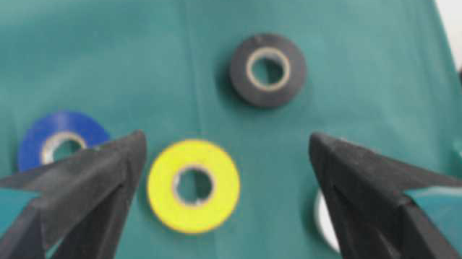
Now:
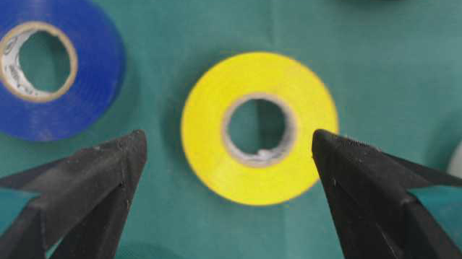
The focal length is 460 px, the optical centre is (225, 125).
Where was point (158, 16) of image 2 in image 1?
[134, 126]
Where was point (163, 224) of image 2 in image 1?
[139, 254]
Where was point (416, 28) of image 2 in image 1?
[282, 124]
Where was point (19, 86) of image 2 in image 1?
hidden
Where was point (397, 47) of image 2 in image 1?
[273, 135]
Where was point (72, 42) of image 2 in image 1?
[85, 142]
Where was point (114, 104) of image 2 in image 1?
hidden
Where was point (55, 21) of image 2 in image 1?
[75, 130]
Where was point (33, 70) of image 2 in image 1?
hidden
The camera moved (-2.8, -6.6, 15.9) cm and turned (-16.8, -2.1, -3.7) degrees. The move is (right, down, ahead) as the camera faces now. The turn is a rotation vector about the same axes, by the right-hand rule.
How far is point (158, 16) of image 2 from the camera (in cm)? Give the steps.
Match in image 1: (134, 126)
Lens distortion: small
With the camera's turn undone = (134, 126) rotated by (16.8, 2.1, 3.7) degrees = (152, -18)
Disparity in y = -18 - 16 = -34 px
Pixels from centre = -18 - 125 = -143 px
Depth = (focal length * move down - pixels from centre * move ahead) / disparity = (460 * (-6.6) - (-143) * 15.9) / (-34) = (-3036 - (-2273.7)) / (-34) = -762.3 / (-34) = 22.4 cm
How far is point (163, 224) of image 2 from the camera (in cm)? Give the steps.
Match in image 1: (139, 254)
Lens distortion: small
With the camera's turn undone = (139, 254) rotated by (16.8, 2.1, 3.7) degrees = (156, 111)
Disparity in y = 111 - 224 = -113 px
Pixels from centre = 111 - 125 = -14 px
Depth = (focal length * move down - pixels from centre * move ahead) / disparity = (460 * (-6.6) - (-14) * 15.9) / (-113) = (-3036 - (-222.6)) / (-113) = -2813.4 / (-113) = 24.9 cm
